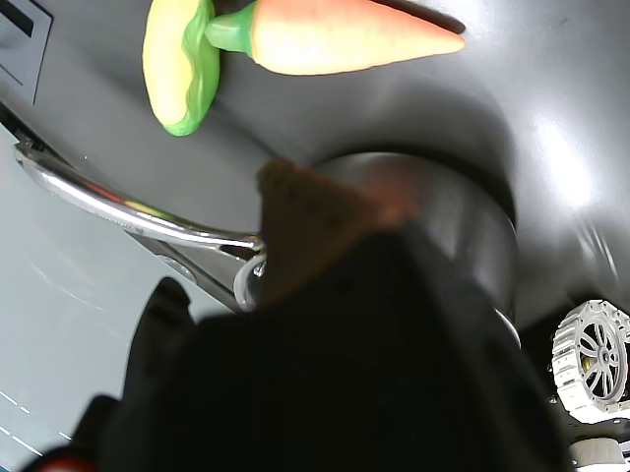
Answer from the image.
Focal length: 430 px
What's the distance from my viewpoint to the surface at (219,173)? around 0.373 meters
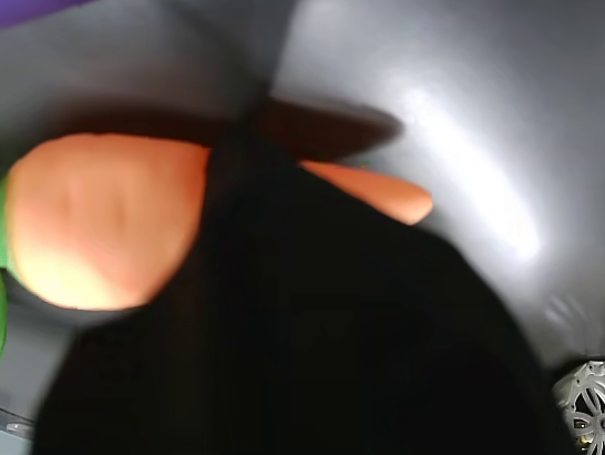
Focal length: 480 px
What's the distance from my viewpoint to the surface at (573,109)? around 0.125 meters
